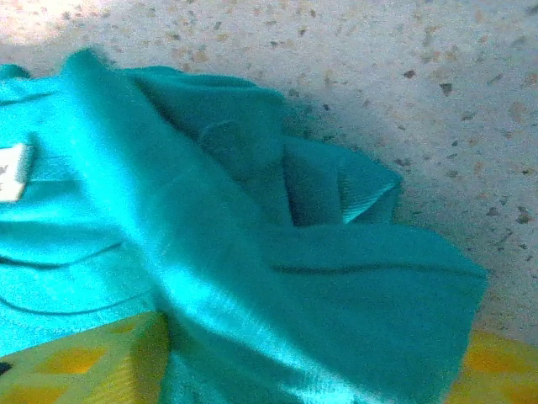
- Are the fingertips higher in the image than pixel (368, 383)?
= yes
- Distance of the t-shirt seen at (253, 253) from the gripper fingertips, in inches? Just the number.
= 1.3
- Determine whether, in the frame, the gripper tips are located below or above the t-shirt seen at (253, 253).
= below
